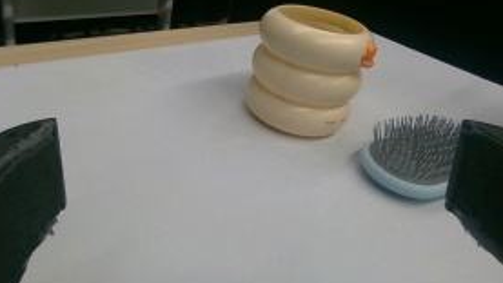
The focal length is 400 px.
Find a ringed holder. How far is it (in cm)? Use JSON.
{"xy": [307, 71], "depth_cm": 33.0}
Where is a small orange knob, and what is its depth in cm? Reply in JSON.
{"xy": [371, 53], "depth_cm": 33.0}
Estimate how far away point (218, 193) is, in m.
0.28
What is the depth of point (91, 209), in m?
0.25
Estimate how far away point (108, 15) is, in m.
1.82
